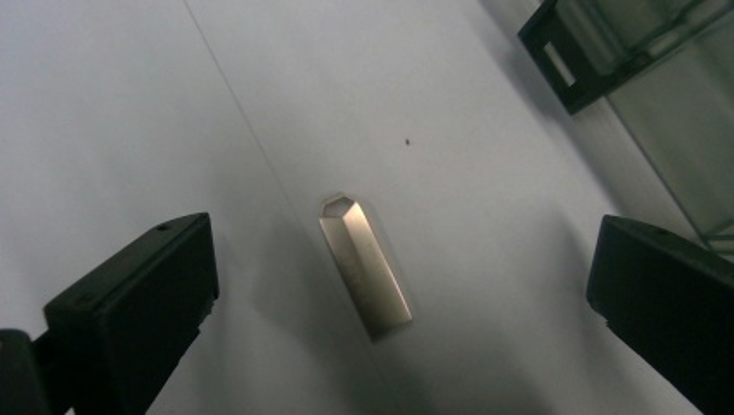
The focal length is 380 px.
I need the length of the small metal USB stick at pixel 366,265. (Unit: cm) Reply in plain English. About 3.9 centimetres, I think.
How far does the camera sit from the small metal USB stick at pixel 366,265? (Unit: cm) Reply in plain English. 10.4 centimetres.
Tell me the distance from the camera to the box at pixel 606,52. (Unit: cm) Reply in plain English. Around 8.0 centimetres.
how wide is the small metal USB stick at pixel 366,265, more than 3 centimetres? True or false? False
